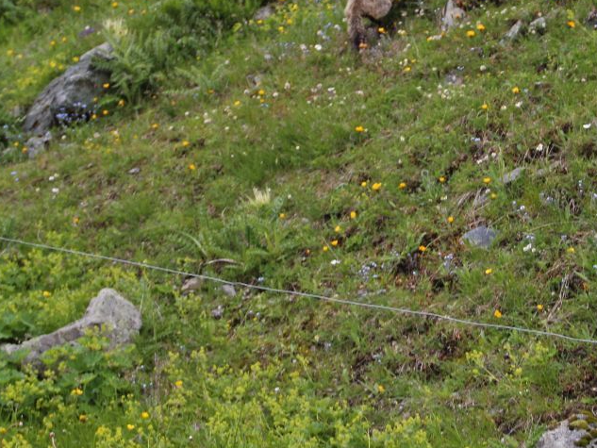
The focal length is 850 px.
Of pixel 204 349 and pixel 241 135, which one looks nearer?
pixel 204 349

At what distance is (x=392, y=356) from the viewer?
535cm

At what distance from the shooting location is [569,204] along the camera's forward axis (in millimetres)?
5689

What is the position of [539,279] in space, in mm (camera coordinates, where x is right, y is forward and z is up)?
(1528, 5297, -357)

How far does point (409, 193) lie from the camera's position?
658cm

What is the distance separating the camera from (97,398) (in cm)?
557

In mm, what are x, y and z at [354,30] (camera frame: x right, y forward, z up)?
(575, 8771, 2013)

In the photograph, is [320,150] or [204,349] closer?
[204,349]

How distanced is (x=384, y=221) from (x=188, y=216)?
1878mm

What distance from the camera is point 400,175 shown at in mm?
6731

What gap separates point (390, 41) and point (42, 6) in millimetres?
6603

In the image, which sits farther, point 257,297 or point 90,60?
point 90,60

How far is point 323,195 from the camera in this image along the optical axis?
6987 millimetres

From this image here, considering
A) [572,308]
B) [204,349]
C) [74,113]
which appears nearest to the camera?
[572,308]

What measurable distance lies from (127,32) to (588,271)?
23.3 feet

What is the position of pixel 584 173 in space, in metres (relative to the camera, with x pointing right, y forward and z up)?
(2.00, 5.78, 0.35)

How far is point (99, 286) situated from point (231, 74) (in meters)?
3.42

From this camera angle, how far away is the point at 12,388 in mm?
5382

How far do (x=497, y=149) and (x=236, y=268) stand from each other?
2197mm

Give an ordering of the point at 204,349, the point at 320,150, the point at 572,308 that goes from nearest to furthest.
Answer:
the point at 572,308, the point at 204,349, the point at 320,150

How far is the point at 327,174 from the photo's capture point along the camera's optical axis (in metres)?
7.29

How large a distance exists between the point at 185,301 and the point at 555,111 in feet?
10.3

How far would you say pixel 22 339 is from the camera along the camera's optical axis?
632 centimetres
